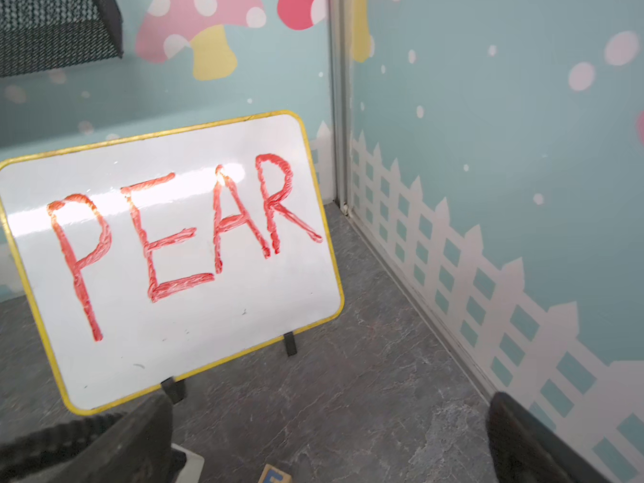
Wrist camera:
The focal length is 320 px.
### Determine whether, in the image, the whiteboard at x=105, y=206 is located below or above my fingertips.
Above.

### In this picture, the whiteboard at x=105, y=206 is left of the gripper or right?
Left.

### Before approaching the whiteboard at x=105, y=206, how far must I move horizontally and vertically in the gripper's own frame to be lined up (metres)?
Left: 0.264 metres and down: 0.050 metres.

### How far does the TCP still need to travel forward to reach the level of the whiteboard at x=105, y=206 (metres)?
0.285 metres.

